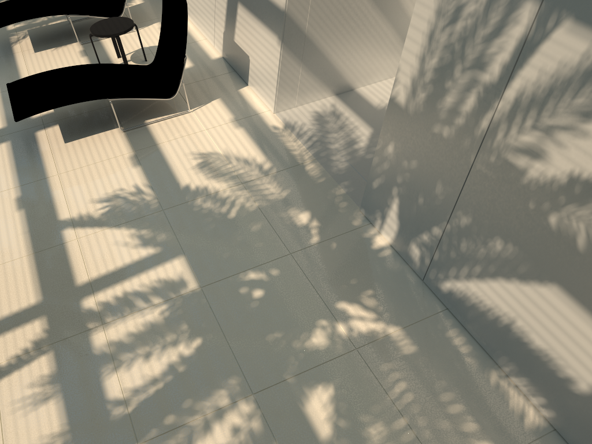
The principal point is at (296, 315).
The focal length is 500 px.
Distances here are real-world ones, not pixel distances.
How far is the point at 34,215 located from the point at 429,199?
12.2 ft

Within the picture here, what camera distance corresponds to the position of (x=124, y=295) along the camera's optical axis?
4167 millimetres

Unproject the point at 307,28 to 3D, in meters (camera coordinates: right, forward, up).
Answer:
(0.12, 5.28, 3.01)

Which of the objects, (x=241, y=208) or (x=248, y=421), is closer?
(x=248, y=421)

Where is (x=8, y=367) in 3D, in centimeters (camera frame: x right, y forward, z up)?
(-215, 377, -39)

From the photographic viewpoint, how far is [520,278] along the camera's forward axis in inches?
125

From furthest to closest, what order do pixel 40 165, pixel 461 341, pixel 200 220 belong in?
pixel 40 165 > pixel 200 220 > pixel 461 341

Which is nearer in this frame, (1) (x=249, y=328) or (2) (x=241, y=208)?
(1) (x=249, y=328)

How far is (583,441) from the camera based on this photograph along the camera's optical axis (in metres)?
3.04

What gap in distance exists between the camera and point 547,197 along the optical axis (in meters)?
2.88

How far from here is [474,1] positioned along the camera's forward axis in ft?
9.94

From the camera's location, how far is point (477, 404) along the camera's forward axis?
3355 mm

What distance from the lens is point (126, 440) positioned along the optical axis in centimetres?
334

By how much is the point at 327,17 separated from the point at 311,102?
90 cm

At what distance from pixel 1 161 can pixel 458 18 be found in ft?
15.9

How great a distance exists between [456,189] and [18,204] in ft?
13.7

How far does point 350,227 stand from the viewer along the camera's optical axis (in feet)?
14.8

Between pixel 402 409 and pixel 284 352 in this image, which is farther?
pixel 284 352

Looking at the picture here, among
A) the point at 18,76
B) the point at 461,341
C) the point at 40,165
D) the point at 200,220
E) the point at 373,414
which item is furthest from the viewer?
the point at 18,76

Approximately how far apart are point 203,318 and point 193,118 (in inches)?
119

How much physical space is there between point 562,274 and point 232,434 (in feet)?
7.38

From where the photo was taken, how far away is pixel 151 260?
4.41m

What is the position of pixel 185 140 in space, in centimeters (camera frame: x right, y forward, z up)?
(-122, 557, 194)
